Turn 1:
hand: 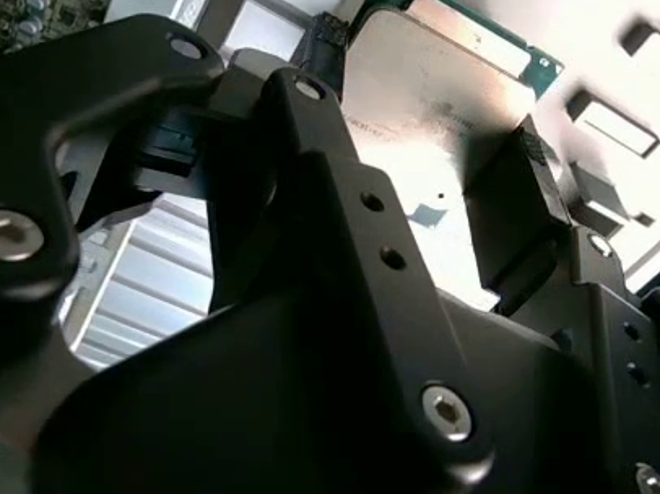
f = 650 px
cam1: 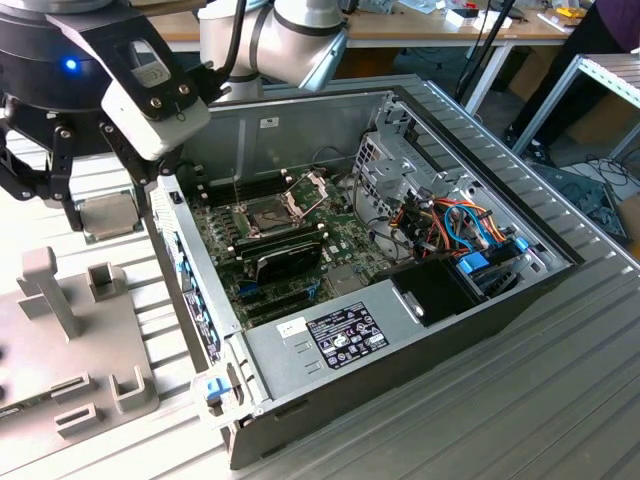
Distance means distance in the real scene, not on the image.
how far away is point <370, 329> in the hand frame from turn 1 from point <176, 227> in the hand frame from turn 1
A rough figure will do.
15 in

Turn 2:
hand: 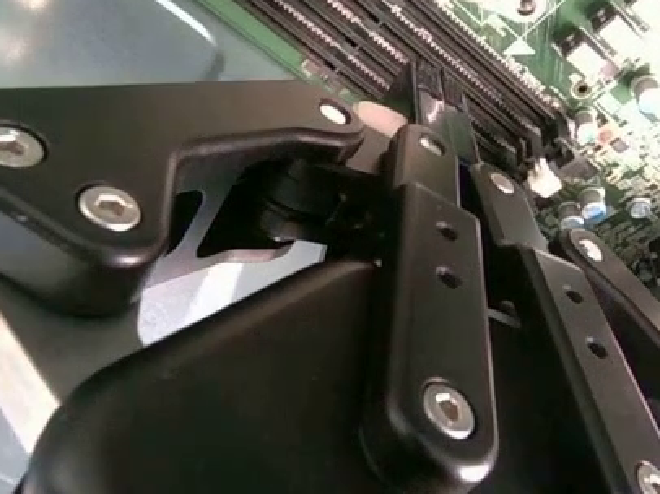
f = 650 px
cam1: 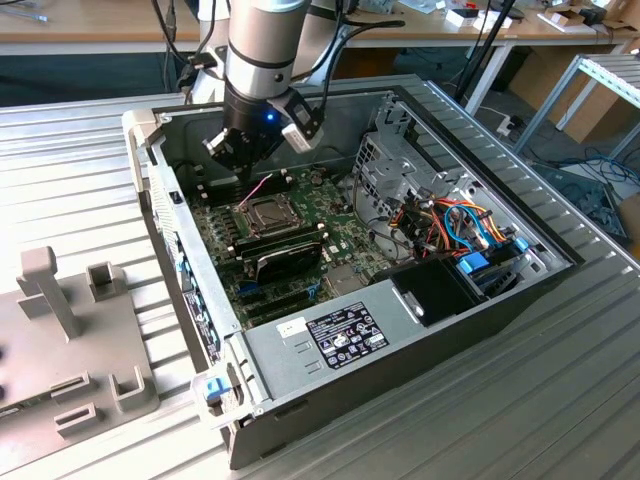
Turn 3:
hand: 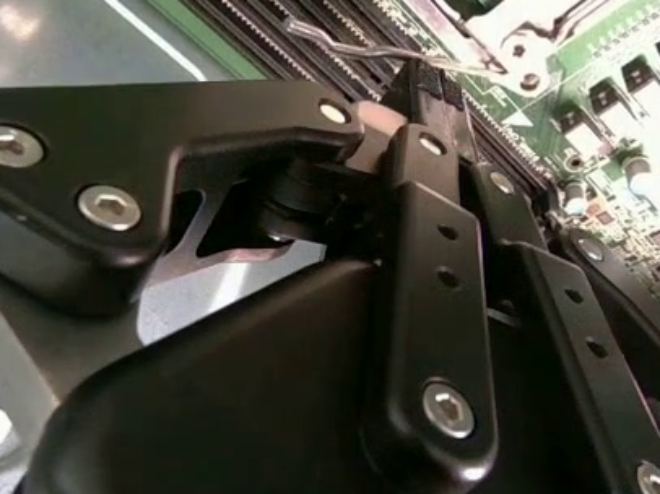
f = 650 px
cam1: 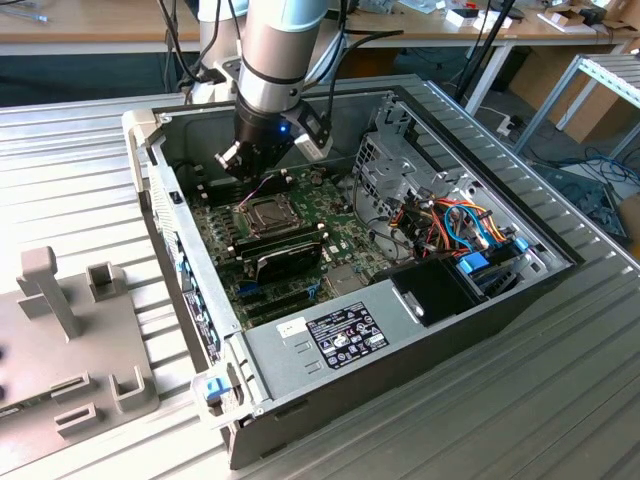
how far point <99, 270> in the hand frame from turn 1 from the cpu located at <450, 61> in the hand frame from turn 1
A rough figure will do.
9 in

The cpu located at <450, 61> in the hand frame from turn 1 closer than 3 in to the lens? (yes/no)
No

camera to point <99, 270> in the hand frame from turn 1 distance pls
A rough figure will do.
12 in

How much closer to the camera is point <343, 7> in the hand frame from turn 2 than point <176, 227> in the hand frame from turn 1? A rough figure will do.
10 in

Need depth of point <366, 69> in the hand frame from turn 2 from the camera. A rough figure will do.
8 in

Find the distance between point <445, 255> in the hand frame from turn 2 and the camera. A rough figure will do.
4 in

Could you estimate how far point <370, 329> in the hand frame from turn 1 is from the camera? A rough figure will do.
3 in

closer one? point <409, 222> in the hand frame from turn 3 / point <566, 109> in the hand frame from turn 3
Point <409, 222> in the hand frame from turn 3

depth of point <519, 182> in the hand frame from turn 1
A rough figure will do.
6 in

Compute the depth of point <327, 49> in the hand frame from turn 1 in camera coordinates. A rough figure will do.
5 in

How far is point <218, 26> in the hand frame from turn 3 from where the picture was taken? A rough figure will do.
7 in

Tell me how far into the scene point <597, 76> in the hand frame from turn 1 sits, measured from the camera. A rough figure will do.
14 in

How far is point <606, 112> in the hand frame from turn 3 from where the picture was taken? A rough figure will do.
7 in

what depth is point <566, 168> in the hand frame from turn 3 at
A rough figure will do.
8 in

